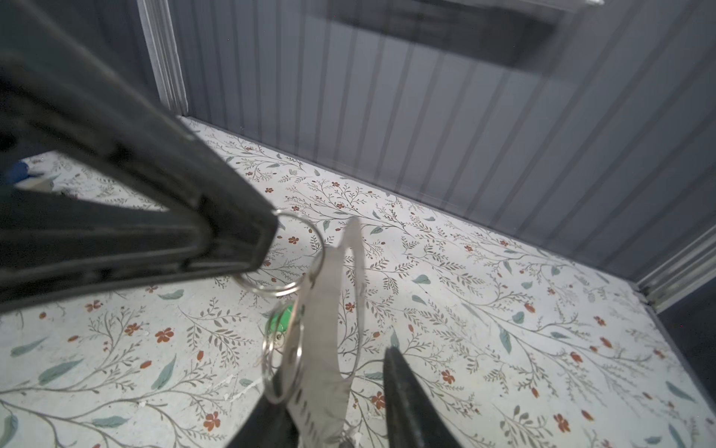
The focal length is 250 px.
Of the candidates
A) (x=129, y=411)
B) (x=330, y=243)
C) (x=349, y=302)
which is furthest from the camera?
(x=330, y=243)

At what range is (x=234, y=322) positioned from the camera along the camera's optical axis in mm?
302

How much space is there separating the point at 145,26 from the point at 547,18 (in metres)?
0.83

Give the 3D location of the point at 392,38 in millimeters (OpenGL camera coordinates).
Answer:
(88, 312, -466)

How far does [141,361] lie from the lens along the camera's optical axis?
0.26 meters

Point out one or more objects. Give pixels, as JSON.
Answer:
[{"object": "lifted keyring", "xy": [296, 350]}]

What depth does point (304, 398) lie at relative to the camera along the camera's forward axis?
0.07 m

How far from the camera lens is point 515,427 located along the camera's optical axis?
27.1 centimetres

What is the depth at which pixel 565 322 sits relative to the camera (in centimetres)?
39.0

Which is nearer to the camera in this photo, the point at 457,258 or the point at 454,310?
the point at 454,310

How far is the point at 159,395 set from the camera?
0.24m

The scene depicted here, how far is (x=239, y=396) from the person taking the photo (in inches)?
9.81

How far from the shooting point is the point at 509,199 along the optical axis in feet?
1.74

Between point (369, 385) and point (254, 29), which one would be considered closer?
point (369, 385)

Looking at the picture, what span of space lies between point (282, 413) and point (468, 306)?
38.5 cm

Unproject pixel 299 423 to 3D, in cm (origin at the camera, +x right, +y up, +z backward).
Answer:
(-1.2, -5.1, -6.7)

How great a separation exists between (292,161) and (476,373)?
0.52 m

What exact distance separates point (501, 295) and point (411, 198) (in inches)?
11.06
